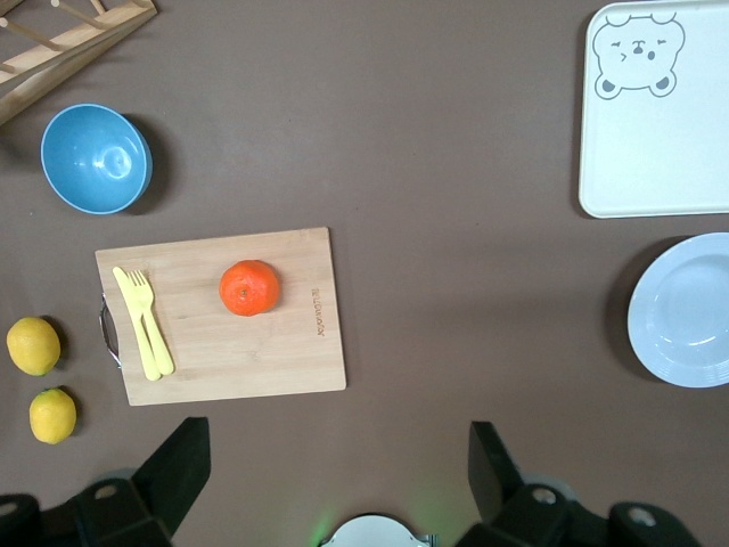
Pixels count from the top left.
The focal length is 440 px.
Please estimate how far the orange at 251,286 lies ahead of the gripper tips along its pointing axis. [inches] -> approx. 15.8 inches
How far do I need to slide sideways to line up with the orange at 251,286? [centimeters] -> left 13.9 centimeters
